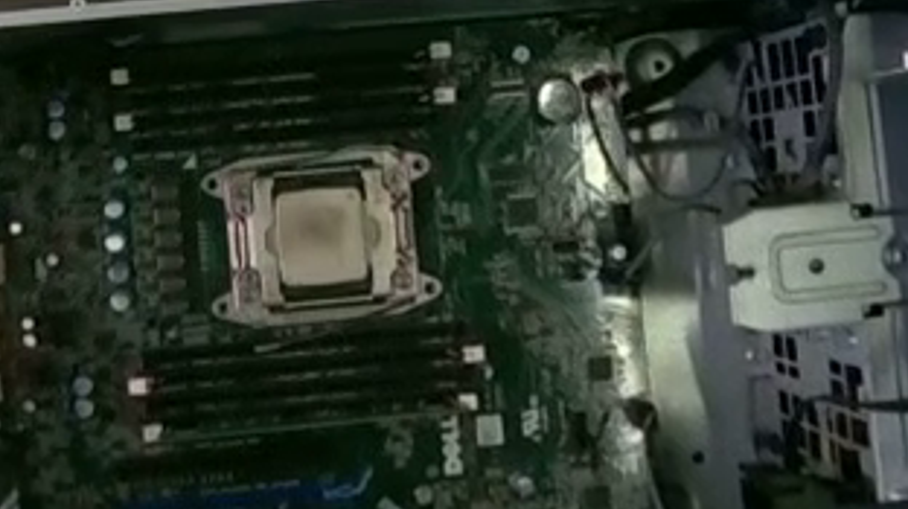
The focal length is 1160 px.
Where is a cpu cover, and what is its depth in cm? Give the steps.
Position in the image: (237, 277)
Opposite edges: (228, 245), (410, 226)
Apparent size = √((410 - 228)² + (245 - 226)²) = 183 px
Physical size ≈ 8.3 cm
Distance from the camera = focal length · physical size / apparent size = 1160 · 8.3 / 183 = 52.6 cm
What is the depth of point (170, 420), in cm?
51.6
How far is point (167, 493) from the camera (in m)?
0.515
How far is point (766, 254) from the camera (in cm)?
44.9
